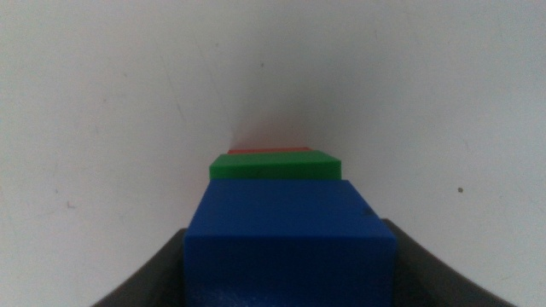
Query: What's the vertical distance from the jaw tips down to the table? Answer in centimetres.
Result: 12.2 cm
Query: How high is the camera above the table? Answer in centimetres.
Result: 23.7 cm
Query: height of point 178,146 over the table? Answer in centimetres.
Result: 0.0 cm
